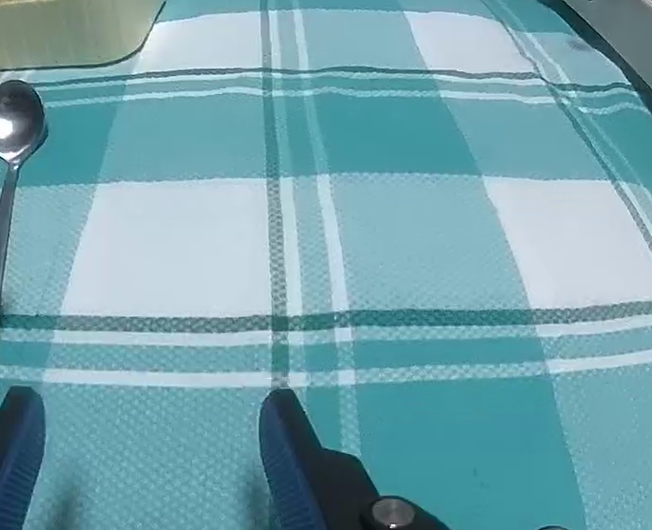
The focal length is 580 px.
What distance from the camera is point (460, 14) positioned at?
38.8 cm

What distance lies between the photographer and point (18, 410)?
0.328 ft

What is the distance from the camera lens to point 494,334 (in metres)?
0.203

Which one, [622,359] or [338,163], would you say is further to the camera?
[338,163]

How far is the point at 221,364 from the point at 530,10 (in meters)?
0.391

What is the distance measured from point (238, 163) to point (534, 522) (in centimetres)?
19.0

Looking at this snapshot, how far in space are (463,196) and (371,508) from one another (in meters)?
0.186

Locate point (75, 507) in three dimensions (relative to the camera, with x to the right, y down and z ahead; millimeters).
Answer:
(-68, 71, 144)

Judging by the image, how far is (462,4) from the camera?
15.87 inches

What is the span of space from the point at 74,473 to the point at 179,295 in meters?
0.075

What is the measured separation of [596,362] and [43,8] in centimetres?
32.8

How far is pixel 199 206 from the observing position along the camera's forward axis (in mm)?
234

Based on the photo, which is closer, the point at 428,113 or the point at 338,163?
the point at 338,163

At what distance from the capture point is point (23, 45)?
296mm

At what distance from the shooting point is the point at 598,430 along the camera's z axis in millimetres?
179

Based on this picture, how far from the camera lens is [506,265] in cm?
22.5

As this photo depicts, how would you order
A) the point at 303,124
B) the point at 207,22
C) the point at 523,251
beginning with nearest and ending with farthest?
the point at 523,251, the point at 303,124, the point at 207,22

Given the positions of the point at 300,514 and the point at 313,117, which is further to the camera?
the point at 313,117

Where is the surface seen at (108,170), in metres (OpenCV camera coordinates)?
(-0.098, -0.043, 0.246)

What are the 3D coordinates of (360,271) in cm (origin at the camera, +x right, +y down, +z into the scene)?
(1.3, 0.2, 21.7)

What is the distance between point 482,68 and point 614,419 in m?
0.229

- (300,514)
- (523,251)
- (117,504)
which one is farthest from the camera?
(523,251)

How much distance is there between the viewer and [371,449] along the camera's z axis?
0.170 metres
